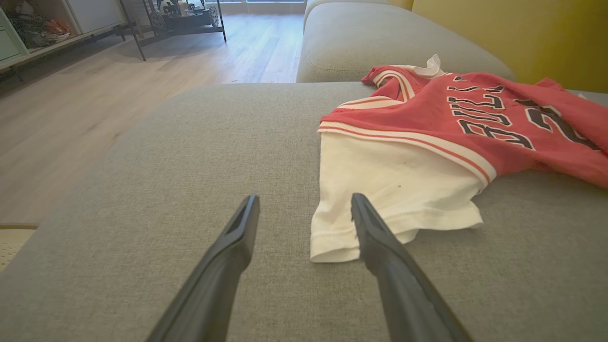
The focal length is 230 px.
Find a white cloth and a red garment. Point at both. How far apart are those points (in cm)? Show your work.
White cloth: at (419, 188), depth ~ 18.0 cm
Red garment: at (507, 126), depth ~ 23.6 cm
Difference across the image ~ 13.7 cm
Depth difference = 23.6 - 18.0 = 5.6 cm
Distance = sqrt(difference across the image**2 + depth difference**2) = sqrt(13.7**2 + 5.6**2) = 14.8 cm
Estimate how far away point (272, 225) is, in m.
0.178
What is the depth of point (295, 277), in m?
0.152
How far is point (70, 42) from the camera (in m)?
1.451
